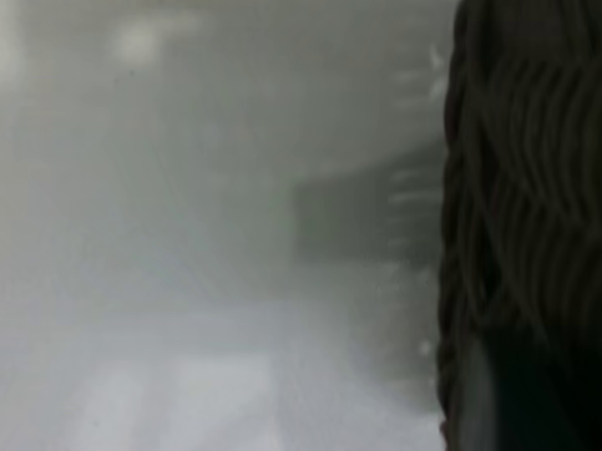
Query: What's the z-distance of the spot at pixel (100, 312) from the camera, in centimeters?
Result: 17.4 centimeters
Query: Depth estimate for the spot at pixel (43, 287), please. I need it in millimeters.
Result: 168 millimeters
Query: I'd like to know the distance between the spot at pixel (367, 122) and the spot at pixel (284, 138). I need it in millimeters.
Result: 20 millimeters
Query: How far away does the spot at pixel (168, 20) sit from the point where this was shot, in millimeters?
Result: 158 millimeters
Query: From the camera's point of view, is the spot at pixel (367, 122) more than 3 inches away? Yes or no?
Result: yes
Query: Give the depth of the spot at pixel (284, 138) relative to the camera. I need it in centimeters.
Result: 17.4 centimeters
